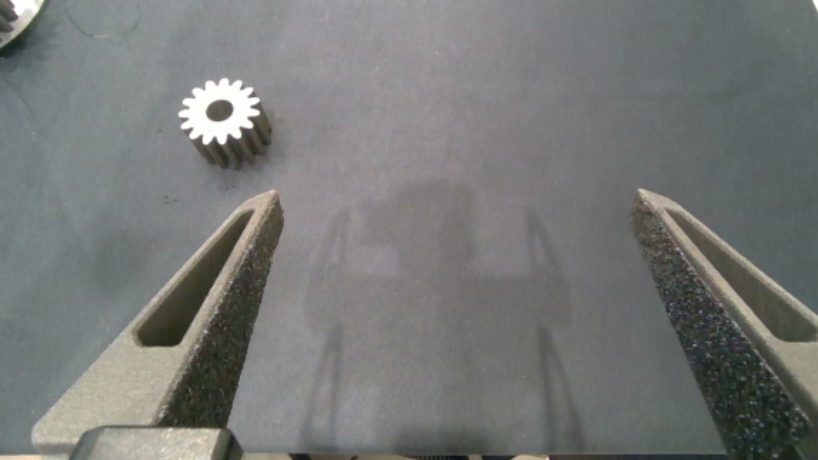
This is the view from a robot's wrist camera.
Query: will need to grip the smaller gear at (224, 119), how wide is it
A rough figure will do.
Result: roughly 4 centimetres
